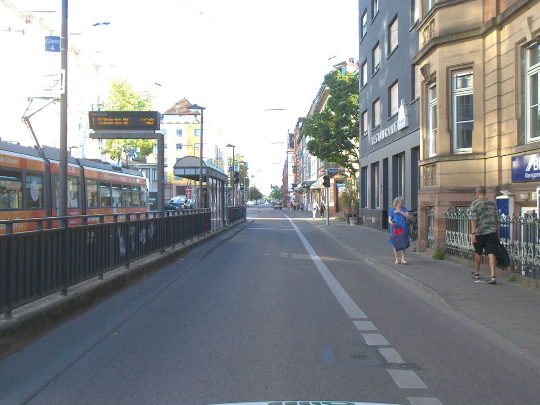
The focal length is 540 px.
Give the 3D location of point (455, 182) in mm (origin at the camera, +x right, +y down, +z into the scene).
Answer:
(4853, -509, 14162)

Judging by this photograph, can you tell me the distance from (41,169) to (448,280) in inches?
562

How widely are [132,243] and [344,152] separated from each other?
3858 cm

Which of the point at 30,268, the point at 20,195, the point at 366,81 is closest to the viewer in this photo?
the point at 30,268

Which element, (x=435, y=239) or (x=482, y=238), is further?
(x=435, y=239)

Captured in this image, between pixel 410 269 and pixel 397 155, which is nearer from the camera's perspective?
pixel 410 269

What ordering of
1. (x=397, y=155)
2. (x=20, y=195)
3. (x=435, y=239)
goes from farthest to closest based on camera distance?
(x=397, y=155) > (x=20, y=195) > (x=435, y=239)

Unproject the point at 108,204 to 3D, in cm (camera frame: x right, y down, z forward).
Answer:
(-759, 8, 2577)

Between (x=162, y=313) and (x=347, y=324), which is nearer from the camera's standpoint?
(x=347, y=324)

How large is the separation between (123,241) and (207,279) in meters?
2.59

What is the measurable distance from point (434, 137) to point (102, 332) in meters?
12.1

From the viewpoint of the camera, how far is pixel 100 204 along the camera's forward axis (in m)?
24.7

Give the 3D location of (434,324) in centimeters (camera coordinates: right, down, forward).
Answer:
(218, 154, 718)

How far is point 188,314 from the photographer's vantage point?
7735mm

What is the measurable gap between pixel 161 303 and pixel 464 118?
12.8 meters

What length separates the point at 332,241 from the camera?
2132 cm

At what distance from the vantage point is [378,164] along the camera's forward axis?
29.3 m

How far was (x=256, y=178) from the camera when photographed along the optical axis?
7361 cm

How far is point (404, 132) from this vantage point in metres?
22.2

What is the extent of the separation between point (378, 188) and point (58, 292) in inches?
966

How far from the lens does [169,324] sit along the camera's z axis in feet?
23.0

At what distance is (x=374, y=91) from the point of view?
28656 mm

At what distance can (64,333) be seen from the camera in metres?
6.23
